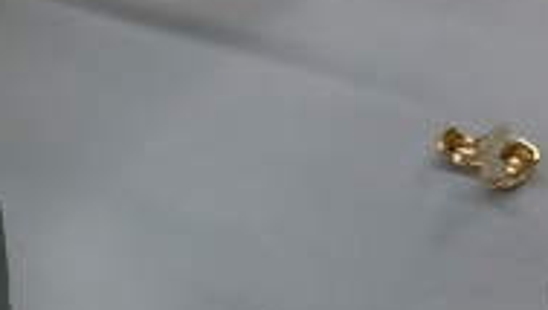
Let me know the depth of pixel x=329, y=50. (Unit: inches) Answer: roughly 7.9 in
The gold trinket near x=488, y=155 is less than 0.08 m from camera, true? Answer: no
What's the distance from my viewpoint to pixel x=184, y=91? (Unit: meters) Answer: roughly 0.199 m
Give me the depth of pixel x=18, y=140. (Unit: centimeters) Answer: roughly 19.6 cm
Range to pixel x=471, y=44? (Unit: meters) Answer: roughly 0.194 m
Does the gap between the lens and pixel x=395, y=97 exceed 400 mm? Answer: no
